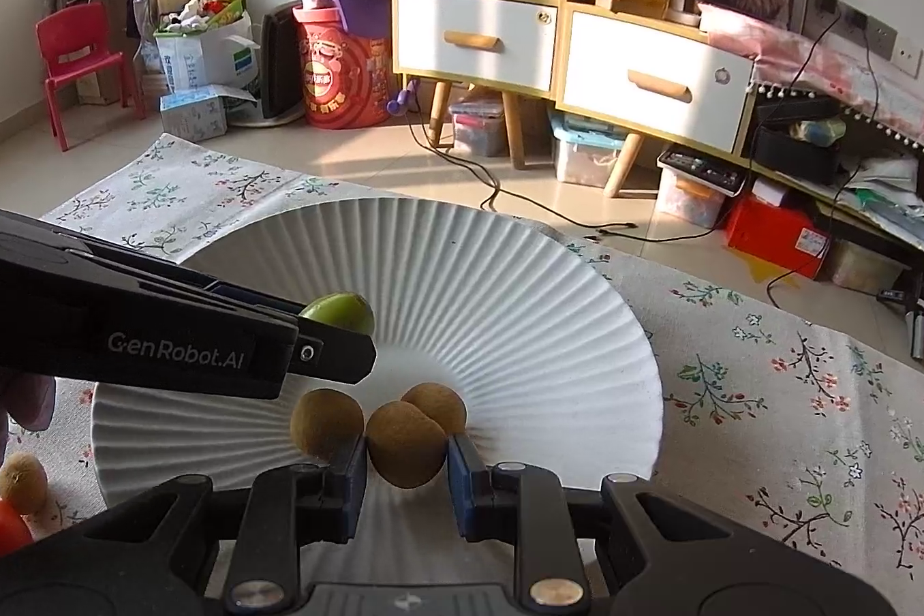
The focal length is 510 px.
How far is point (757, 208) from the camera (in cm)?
79.6
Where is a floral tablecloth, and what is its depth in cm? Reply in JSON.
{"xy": [818, 409], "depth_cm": 18.7}
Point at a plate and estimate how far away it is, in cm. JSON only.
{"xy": [512, 313], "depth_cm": 21.4}
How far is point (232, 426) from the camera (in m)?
0.180
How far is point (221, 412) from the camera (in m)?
0.183
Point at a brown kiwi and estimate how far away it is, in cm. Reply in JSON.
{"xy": [405, 443], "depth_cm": 14.0}
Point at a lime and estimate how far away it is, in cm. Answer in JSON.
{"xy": [339, 310], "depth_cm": 17.9}
